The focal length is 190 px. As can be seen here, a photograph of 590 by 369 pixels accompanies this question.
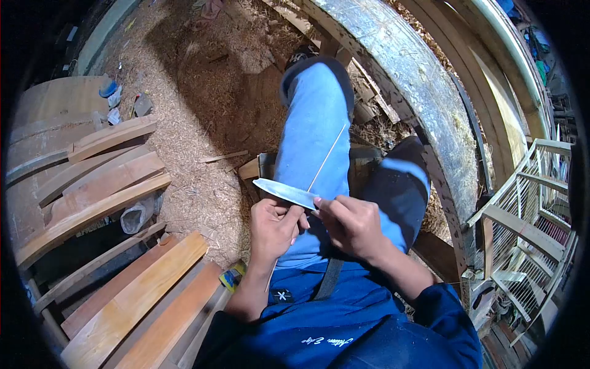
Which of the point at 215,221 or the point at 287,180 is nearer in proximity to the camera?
the point at 287,180

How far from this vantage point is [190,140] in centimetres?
81.7

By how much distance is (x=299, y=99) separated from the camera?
30.1 centimetres

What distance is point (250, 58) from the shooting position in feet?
2.49

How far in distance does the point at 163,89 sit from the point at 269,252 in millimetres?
1153

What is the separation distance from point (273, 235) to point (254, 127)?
67.9cm

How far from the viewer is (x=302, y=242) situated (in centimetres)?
32.1

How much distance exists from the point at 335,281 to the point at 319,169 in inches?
7.69

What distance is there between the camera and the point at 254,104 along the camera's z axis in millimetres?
819

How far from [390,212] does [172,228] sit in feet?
3.50

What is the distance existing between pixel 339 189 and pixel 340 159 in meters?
0.05

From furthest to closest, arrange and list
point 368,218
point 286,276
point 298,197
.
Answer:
point 286,276 > point 298,197 > point 368,218

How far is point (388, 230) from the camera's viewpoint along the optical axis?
37.0 cm

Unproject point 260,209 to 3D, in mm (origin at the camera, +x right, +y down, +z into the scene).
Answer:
(-53, 33, 280)

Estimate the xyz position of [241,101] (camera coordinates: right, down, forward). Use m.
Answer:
(-0.259, -0.408, 0.809)

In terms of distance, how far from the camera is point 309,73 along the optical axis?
28.6cm

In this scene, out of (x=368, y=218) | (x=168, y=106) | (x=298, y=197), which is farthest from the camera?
(x=168, y=106)

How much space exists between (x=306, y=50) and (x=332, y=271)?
78.2cm

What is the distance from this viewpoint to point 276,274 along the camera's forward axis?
0.33 m

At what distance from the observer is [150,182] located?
75.1cm

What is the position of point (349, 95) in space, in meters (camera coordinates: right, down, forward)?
(0.098, -0.166, 0.304)

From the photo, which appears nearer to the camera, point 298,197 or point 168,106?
point 298,197

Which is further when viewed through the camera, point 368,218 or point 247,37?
point 247,37
